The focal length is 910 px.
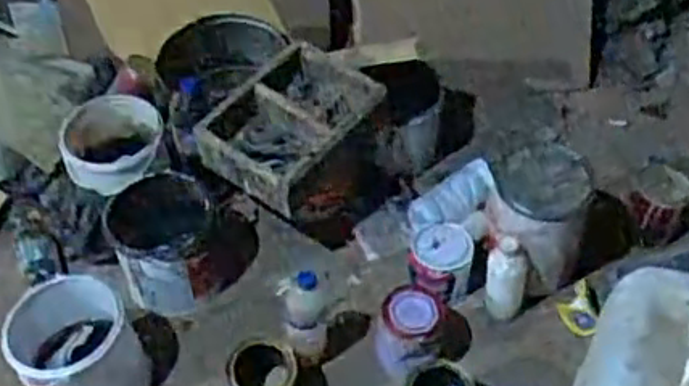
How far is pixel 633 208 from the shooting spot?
1699 mm

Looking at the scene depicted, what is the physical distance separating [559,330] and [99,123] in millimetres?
1027

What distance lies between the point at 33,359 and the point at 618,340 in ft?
3.33

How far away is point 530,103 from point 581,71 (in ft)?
0.50

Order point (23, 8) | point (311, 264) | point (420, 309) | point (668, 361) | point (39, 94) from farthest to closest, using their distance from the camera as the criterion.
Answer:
point (23, 8), point (39, 94), point (311, 264), point (420, 309), point (668, 361)

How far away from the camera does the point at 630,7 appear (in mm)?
2114

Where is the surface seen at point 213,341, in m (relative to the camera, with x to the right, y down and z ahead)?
(-0.240, 0.275, 1.706)

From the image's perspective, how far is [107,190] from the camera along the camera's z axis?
1850 millimetres

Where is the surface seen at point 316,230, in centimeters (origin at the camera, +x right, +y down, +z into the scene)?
(-5.5, 7.6, 183.5)

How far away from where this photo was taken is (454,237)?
1.70 meters

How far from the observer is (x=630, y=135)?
2096 mm

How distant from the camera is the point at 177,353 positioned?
168.5 centimetres

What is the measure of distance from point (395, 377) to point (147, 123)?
74.0 centimetres

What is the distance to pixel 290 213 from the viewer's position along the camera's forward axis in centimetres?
176.0

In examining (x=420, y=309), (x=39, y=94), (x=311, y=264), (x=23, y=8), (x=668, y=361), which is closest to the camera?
(x=668, y=361)

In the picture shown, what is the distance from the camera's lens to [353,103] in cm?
179.6

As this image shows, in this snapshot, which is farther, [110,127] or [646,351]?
[110,127]

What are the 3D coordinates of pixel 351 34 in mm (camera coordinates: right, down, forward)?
(20, -409, 2358)

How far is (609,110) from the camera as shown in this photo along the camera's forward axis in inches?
82.74

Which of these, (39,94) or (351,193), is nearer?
(351,193)

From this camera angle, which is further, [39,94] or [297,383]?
[39,94]

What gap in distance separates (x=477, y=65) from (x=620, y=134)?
0.39m

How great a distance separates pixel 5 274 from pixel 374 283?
0.75 m
